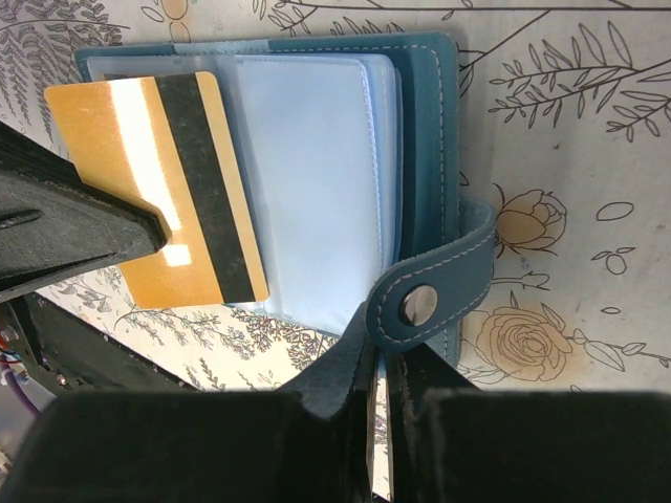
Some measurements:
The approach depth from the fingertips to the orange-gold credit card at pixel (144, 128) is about 42mm.
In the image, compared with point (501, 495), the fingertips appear higher.
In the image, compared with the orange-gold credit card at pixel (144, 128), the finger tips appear lower.
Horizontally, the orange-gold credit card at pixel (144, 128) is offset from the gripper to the left.
